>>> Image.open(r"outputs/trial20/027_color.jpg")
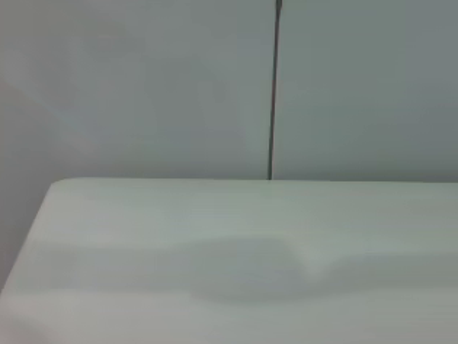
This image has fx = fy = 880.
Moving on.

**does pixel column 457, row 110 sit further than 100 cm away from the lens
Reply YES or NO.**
NO

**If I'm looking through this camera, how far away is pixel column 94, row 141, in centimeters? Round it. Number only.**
79

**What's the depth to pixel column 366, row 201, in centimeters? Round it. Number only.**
76

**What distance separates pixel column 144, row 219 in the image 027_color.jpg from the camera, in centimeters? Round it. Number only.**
68

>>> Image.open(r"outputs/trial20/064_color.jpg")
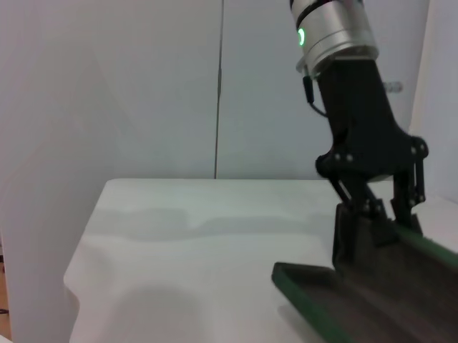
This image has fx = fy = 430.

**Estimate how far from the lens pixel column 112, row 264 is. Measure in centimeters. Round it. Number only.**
45

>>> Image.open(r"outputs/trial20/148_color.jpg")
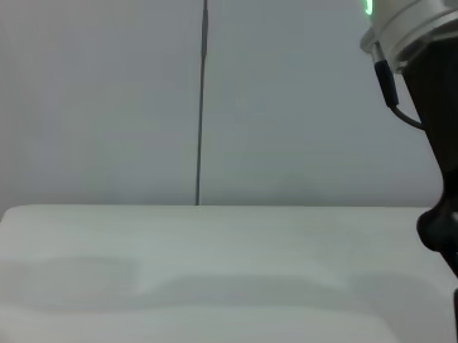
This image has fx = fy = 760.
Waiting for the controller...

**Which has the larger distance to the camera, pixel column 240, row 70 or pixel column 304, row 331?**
pixel column 240, row 70

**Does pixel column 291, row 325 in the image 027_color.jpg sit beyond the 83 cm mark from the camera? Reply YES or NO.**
NO

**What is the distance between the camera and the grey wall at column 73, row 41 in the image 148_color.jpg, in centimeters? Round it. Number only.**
75

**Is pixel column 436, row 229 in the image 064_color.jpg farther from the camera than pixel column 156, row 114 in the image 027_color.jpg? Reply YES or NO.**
NO

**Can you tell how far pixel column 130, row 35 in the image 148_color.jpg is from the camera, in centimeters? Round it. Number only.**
76

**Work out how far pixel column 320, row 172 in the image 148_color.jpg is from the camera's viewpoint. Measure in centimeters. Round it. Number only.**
84

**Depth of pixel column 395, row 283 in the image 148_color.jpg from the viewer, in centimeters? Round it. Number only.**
62

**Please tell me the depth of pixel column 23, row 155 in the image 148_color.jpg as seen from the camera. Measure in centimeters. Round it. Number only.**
77

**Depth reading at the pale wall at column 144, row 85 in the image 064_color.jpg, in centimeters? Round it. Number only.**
74

